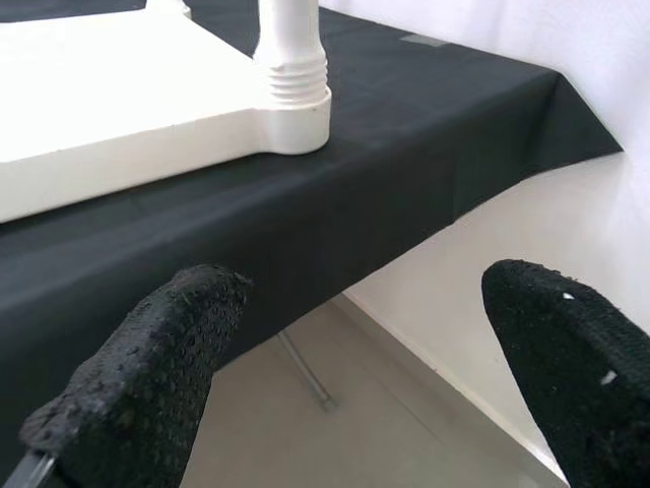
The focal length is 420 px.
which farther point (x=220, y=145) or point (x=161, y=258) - point (x=220, y=145)
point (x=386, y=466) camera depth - 796 mm
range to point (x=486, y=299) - 101 mm
